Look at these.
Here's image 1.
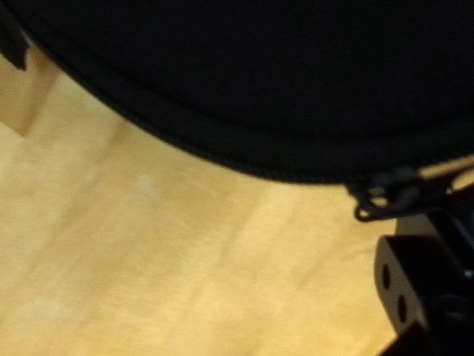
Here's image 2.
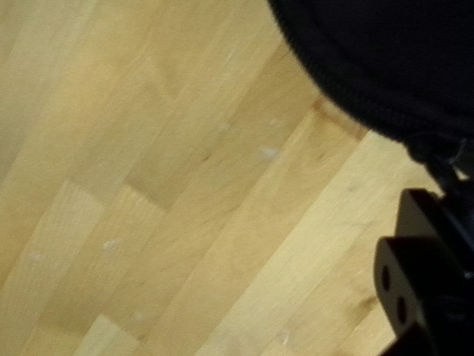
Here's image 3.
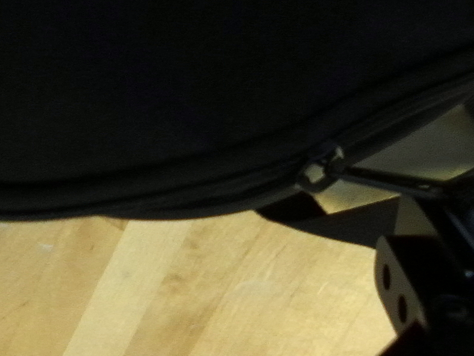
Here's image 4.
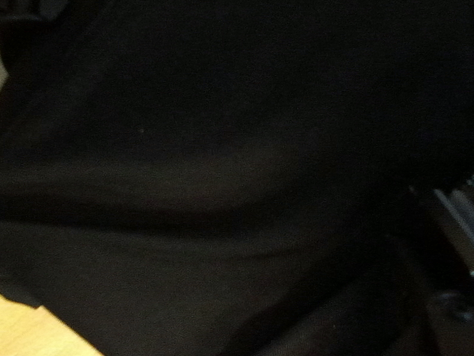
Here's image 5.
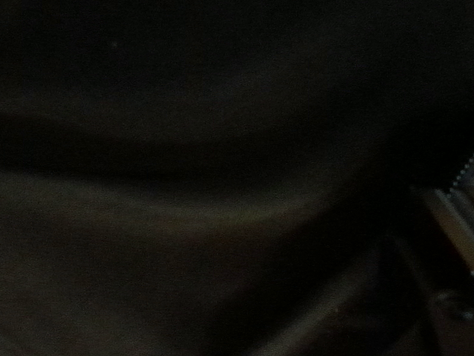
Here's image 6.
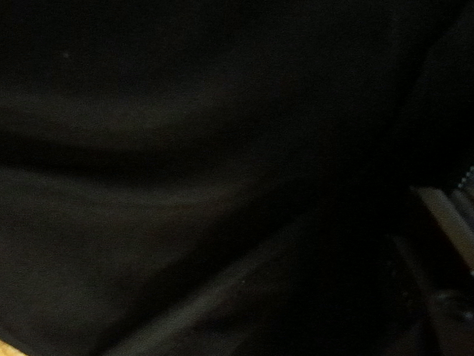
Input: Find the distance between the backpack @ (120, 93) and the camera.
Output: approximately 169 millimeters
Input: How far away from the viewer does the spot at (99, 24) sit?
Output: approximately 172 millimeters
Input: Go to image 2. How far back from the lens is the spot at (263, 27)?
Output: approximately 297 millimeters
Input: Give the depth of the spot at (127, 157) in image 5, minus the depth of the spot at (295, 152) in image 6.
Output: -33 millimeters
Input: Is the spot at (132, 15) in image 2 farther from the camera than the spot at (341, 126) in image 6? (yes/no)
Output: yes
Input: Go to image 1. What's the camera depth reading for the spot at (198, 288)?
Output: approximately 223 millimeters
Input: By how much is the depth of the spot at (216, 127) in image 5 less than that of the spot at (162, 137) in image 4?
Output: 137 millimeters
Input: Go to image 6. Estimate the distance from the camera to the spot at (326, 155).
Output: approximately 184 millimeters
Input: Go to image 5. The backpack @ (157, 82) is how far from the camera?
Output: approximately 149 millimeters
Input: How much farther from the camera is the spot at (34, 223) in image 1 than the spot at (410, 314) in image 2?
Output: 103 millimeters
